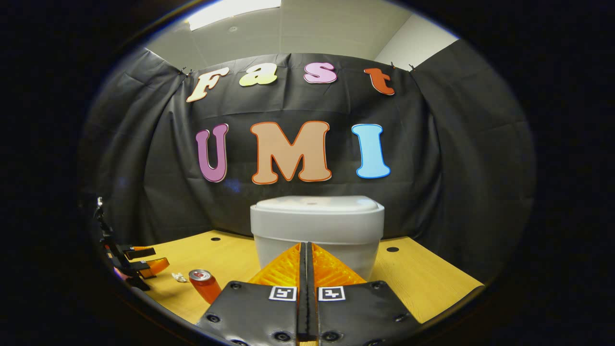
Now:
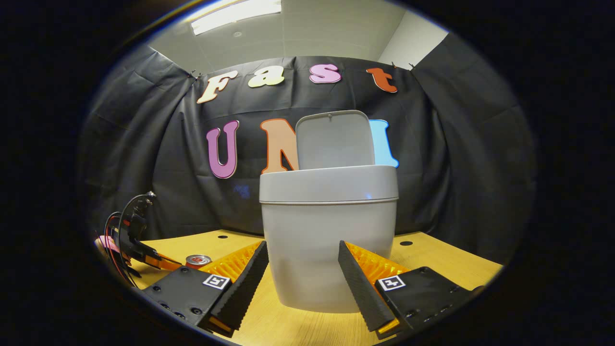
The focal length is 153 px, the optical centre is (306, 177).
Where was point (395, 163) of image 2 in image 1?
[386, 171]
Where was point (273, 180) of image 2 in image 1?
[262, 217]
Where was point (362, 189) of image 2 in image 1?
[346, 231]
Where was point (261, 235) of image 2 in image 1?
[252, 238]
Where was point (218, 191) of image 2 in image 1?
[209, 194]
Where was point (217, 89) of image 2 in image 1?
[207, 87]
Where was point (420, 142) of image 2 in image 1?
[414, 150]
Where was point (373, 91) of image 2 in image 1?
[369, 93]
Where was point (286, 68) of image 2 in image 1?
[279, 66]
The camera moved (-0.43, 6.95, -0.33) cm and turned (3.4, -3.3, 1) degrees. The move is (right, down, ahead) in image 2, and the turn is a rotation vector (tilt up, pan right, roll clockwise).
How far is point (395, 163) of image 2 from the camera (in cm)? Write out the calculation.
Match in image 1: (386, 171)
Lens distortion: too large to triangulate
Depth by eye ≈ 63.0 cm
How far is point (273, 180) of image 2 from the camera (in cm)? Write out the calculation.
Match in image 1: (262, 217)
Lens distortion: too large to triangulate
Depth by eye ≈ 20.0 cm
